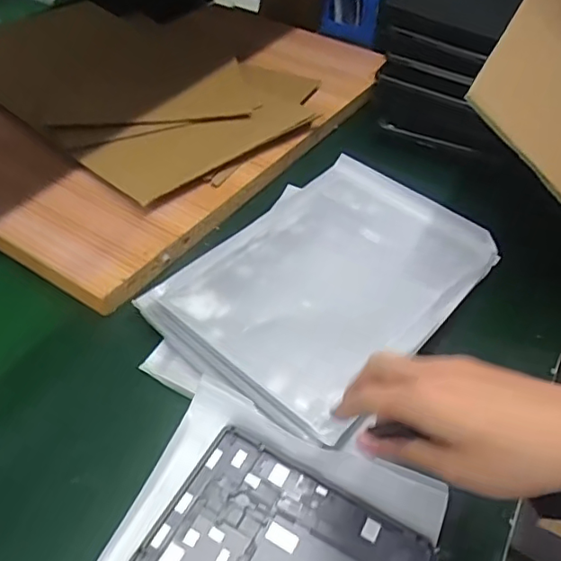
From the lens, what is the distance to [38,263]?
510mm

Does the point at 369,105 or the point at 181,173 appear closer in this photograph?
the point at 181,173

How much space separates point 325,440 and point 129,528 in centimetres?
14.4

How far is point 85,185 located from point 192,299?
206 millimetres

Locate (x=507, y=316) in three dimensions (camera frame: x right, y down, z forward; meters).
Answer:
(0.273, 0.044, 0.661)

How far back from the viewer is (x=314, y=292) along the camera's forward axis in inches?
19.04

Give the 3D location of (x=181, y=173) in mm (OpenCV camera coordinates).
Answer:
(-112, -120, 619)

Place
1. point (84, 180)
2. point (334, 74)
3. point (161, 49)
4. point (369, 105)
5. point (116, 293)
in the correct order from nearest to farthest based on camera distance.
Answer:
point (116, 293), point (84, 180), point (369, 105), point (334, 74), point (161, 49)

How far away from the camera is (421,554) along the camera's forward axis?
14.52 inches

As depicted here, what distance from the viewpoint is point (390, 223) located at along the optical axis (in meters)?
0.557

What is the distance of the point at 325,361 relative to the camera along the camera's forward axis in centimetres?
43.0

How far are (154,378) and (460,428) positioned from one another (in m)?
0.254

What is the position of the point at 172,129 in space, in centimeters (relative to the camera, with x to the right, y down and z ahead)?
(-12.3, -17.1, 62.5)

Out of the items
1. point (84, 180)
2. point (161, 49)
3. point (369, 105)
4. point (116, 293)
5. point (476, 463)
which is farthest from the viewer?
point (161, 49)

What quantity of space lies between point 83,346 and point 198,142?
0.933ft

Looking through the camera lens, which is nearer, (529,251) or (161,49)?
(529,251)

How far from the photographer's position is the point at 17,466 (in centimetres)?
39.1

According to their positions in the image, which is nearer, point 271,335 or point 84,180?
point 271,335

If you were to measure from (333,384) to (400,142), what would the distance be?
39.8 centimetres

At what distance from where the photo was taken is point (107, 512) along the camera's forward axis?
1.231ft

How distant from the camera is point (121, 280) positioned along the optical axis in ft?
1.608

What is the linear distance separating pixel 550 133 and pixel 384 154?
7.51 inches

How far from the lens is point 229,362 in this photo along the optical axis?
16.80 inches
